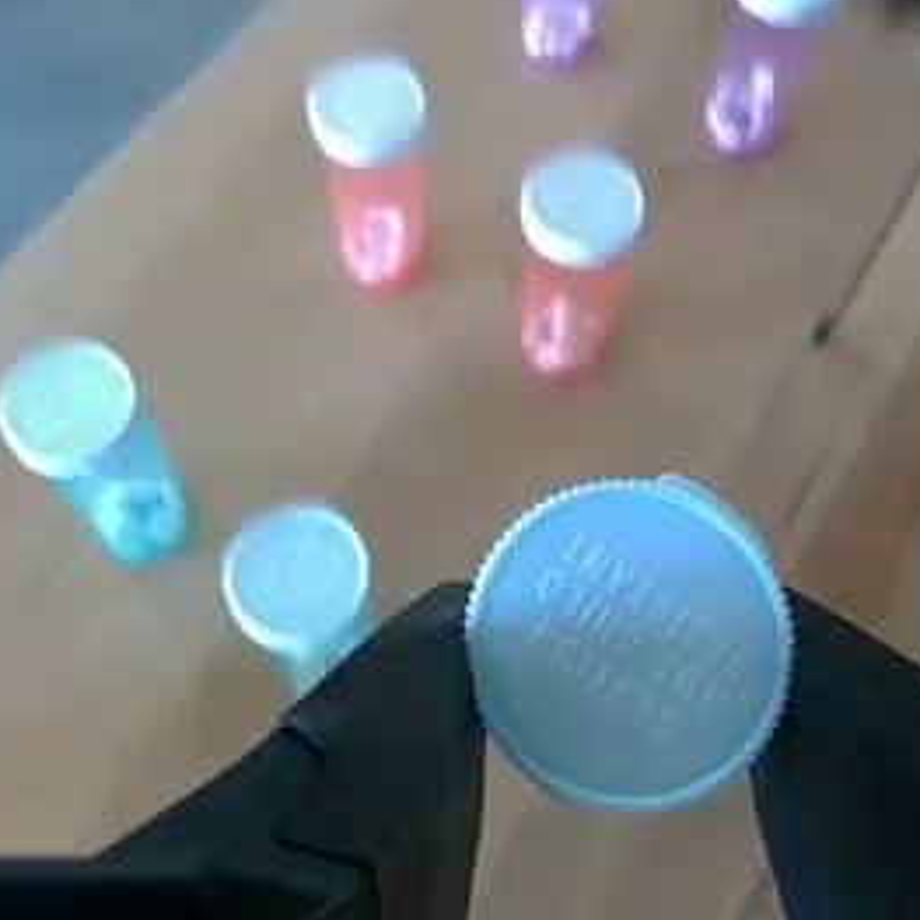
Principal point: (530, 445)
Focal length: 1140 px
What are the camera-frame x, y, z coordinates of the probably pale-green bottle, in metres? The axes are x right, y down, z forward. (0.008, 0.016, 0.090)
